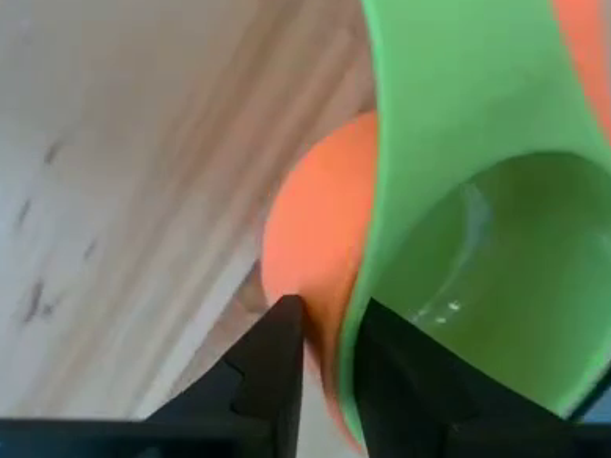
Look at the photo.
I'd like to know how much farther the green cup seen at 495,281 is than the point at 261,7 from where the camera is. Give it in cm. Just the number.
2.2
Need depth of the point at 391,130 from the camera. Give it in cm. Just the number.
9.0
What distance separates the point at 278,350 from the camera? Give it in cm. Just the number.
7.7
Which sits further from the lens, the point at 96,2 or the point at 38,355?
point at 38,355
